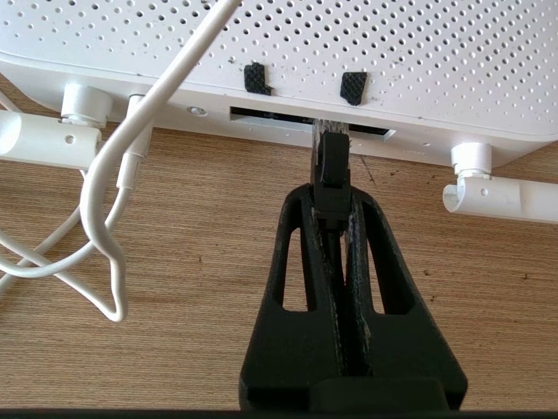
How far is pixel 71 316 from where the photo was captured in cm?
13.8

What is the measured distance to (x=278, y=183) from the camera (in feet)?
0.506

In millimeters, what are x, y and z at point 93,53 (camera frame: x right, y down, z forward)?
(-56, -47, 117)

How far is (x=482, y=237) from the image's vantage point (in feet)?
0.525

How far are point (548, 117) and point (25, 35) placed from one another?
0.174 m

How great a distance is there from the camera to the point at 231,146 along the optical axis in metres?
0.155

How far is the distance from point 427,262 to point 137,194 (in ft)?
0.395

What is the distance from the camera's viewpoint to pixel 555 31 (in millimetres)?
138

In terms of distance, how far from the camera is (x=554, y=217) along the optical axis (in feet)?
0.457

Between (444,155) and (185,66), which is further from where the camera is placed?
(444,155)

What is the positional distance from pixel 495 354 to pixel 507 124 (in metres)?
0.093

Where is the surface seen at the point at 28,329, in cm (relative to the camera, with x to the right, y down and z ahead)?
(-8.8, 4.2, 13.6)

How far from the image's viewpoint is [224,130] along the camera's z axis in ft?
0.485

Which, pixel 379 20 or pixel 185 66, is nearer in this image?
pixel 185 66

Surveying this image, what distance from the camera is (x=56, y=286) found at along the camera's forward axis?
140mm

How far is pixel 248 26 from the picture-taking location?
0.406ft

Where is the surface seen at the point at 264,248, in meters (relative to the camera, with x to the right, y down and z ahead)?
(-0.005, 0.015, 0.149)

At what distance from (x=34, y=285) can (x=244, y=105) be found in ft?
0.325

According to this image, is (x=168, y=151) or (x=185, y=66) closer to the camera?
(x=185, y=66)

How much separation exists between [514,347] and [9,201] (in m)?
0.208
